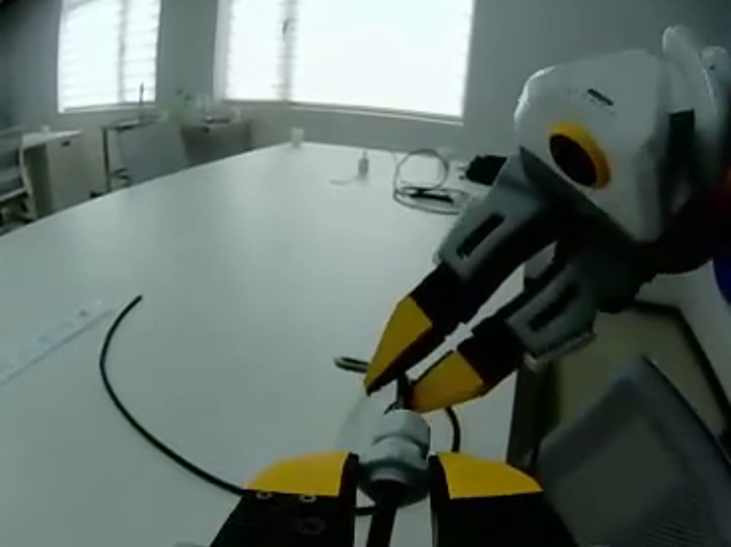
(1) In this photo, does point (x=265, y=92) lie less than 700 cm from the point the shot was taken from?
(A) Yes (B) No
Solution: A
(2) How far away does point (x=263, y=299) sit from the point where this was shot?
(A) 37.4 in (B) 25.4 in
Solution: B
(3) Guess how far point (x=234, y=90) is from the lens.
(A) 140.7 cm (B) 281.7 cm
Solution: B
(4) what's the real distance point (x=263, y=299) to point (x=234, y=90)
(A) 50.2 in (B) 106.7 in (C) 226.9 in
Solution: B
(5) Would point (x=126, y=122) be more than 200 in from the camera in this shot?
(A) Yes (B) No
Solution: B
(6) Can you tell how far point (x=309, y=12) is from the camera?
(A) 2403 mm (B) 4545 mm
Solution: A
